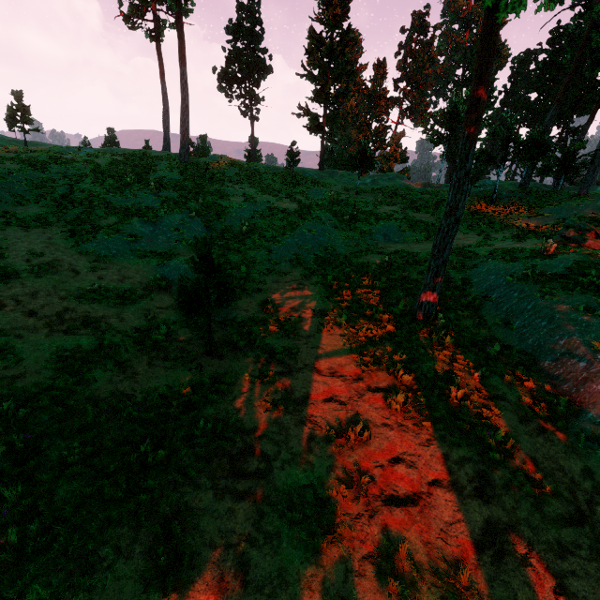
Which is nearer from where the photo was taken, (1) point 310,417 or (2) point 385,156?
(1) point 310,417

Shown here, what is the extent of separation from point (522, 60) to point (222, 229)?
7297 centimetres

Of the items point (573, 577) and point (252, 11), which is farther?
point (252, 11)

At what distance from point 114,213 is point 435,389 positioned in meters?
19.6

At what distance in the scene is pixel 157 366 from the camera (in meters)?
8.51

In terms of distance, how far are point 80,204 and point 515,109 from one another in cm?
7406

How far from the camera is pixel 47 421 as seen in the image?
6.43 metres

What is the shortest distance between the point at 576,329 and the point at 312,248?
12.2m

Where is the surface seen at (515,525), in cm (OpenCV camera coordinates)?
(395, 414, 551)

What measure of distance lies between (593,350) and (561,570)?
19.2 feet

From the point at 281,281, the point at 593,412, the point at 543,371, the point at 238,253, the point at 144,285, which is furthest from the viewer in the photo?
the point at 238,253

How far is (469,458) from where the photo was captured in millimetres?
6691

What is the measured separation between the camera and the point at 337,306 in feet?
40.5

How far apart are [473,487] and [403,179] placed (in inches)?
1538

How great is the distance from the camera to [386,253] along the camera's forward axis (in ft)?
56.5

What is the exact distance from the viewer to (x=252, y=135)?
150 feet

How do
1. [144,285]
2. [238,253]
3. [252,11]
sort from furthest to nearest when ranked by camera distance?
[252,11] > [238,253] > [144,285]

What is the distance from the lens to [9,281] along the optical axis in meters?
10.6

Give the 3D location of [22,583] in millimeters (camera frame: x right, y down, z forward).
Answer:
(-3847, 3925, 4152)

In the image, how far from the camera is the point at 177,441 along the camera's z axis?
6371mm

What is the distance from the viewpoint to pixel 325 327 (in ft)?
36.2

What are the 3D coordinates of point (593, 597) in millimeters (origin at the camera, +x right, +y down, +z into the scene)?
(4539, 4597, 4633)

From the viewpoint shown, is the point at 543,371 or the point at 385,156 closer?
the point at 543,371
